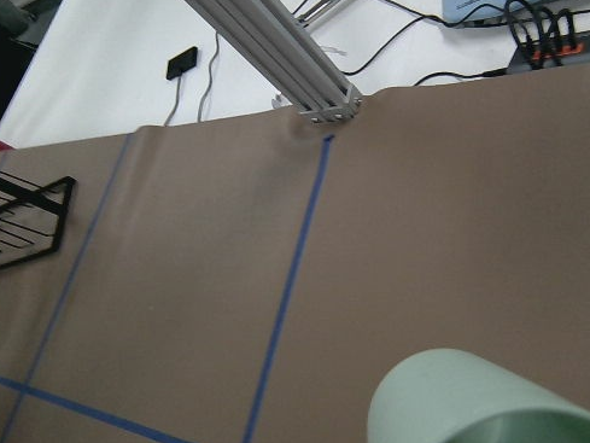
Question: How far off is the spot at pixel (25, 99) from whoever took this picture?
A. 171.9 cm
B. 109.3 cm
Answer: B

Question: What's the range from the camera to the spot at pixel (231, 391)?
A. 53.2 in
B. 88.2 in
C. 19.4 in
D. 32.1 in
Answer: C

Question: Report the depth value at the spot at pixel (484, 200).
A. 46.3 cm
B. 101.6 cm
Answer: A

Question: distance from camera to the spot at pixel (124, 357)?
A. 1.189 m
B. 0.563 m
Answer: B

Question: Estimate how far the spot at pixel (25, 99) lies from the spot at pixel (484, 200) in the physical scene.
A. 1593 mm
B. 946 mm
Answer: B

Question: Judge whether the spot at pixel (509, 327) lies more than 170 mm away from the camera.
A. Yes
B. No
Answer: A

